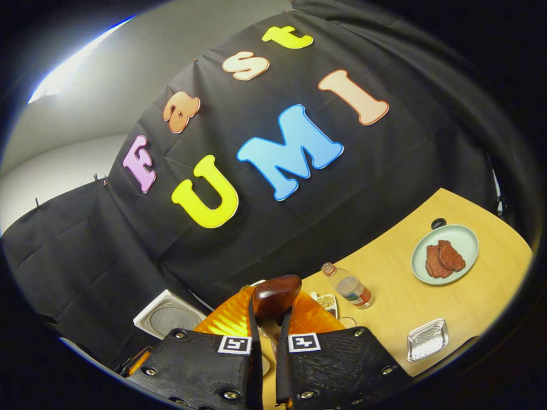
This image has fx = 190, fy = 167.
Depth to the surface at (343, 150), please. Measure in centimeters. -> Approximately 65.7 centimeters.
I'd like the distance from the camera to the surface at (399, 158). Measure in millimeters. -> The camera is 593 millimeters from the surface at (399, 158).
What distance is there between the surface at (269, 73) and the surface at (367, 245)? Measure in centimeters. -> Approximately 93.4 centimeters.
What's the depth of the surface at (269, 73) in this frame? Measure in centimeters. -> I'd estimate 63.2 centimeters.
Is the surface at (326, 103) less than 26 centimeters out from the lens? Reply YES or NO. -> NO.
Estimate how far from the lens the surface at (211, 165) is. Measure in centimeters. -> I'd estimate 79.1 centimeters.
